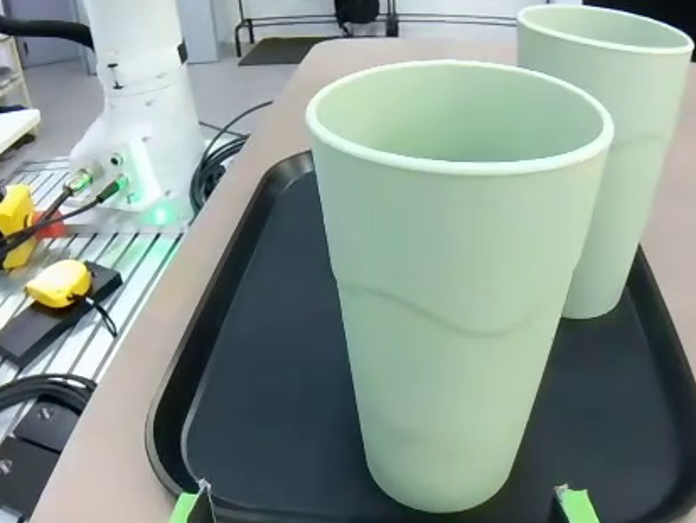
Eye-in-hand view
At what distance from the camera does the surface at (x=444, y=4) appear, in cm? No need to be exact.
384 cm
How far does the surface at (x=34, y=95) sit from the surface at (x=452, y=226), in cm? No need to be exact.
443 cm
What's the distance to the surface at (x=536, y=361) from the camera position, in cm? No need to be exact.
19 cm
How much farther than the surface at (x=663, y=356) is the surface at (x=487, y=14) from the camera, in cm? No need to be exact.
356 cm
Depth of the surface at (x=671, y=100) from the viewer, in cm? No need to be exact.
25 cm
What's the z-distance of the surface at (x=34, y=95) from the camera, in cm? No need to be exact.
379 cm
